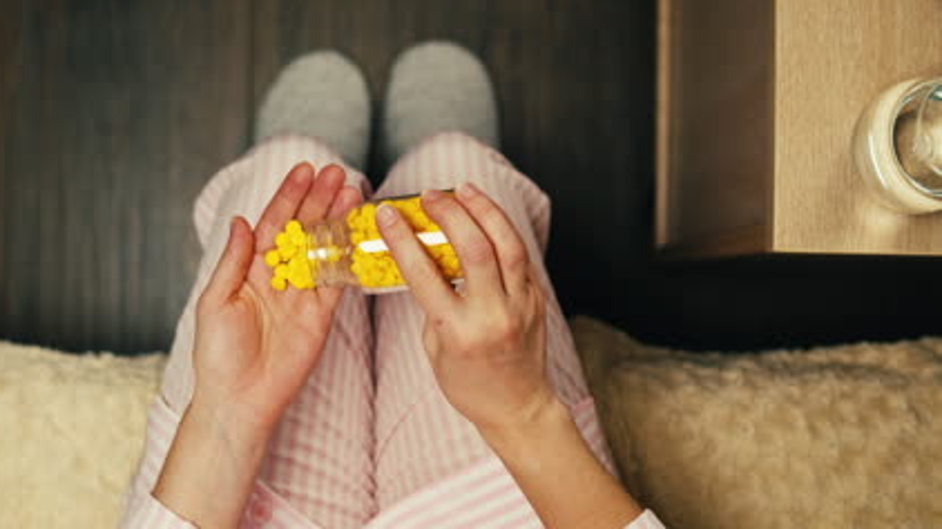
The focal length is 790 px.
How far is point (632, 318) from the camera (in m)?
0.77
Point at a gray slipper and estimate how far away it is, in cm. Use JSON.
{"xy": [320, 106], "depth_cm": 69.9}
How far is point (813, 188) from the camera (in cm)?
45.3
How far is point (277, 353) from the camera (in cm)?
43.4
